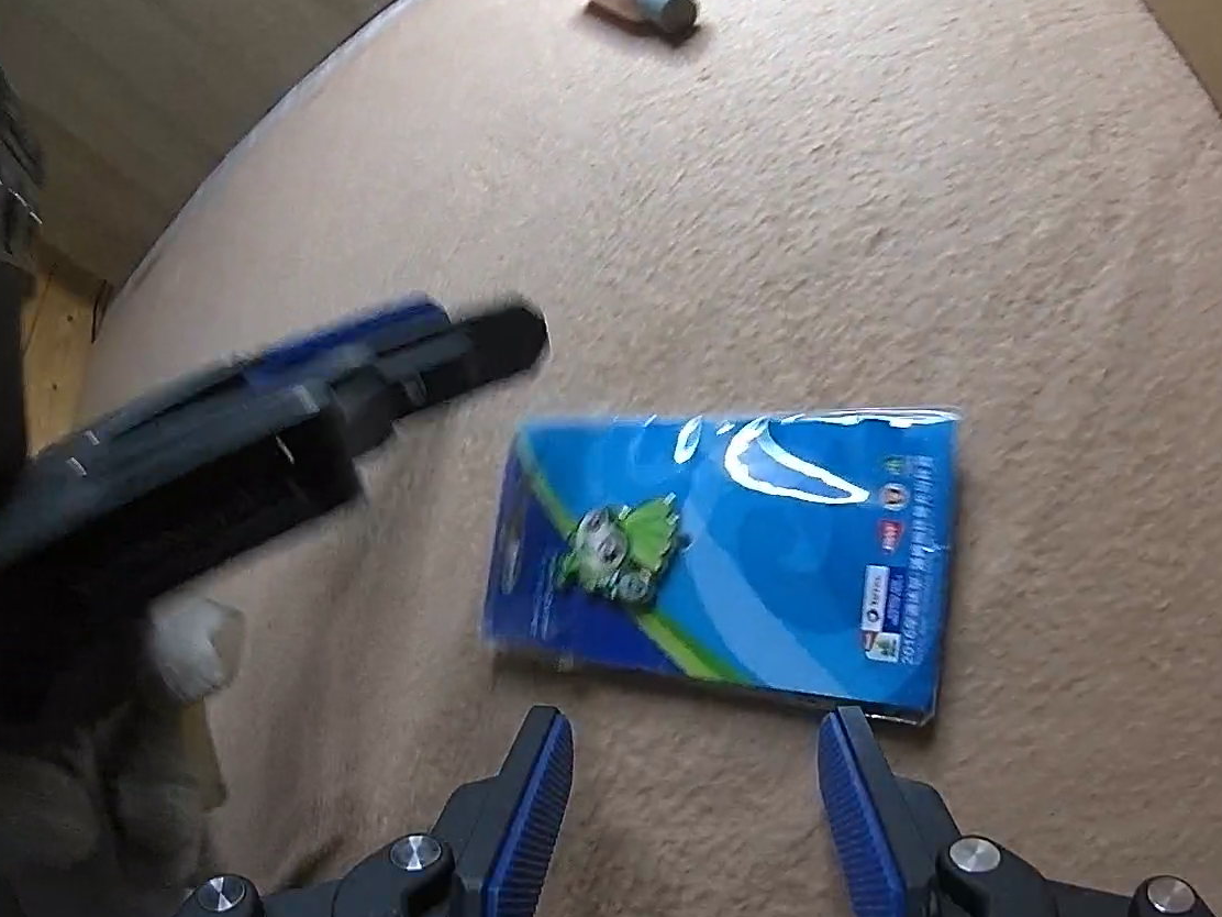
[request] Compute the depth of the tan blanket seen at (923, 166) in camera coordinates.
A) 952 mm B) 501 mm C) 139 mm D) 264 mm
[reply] C
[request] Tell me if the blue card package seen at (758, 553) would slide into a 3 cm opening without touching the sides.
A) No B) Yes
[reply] A
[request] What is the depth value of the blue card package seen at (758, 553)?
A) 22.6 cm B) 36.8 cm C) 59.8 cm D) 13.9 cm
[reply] D
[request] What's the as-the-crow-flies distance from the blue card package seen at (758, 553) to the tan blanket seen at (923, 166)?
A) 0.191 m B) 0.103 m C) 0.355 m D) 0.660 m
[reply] B
